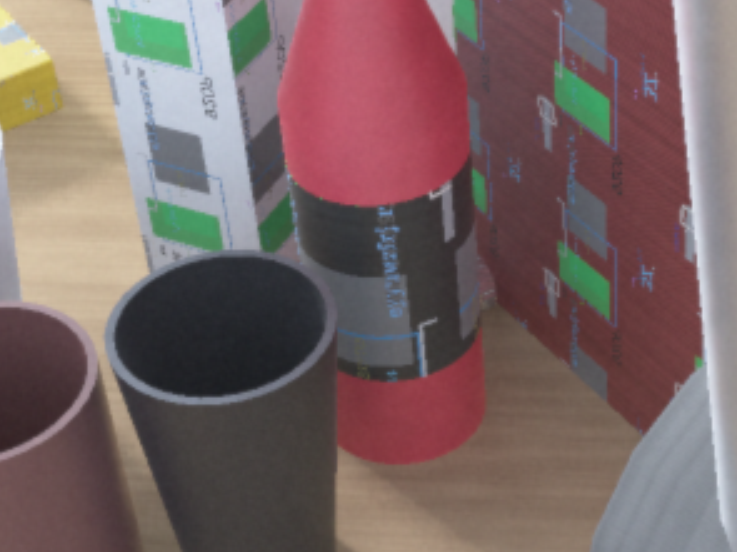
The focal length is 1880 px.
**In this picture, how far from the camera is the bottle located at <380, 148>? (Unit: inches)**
About 22.6 in from the camera.

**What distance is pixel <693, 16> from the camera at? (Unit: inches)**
It's about 11.2 in away.

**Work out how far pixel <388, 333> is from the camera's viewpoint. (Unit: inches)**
It's about 24.4 in away.

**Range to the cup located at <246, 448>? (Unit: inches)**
The depth is 21.7 in.

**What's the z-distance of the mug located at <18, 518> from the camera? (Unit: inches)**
22.0 in.

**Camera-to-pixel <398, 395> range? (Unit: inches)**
The camera is 25.1 in from pixel <398, 395>.

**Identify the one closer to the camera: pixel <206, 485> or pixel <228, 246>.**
Should be pixel <206, 485>.

